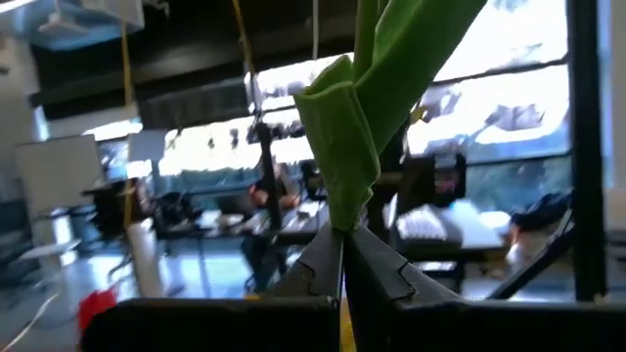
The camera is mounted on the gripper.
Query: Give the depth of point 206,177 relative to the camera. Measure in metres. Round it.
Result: 3.80 metres
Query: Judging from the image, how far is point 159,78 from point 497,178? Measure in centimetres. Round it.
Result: 386 centimetres
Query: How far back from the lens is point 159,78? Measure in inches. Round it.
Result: 144 inches
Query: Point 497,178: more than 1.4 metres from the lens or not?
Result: Yep
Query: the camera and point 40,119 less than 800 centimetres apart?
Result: Yep
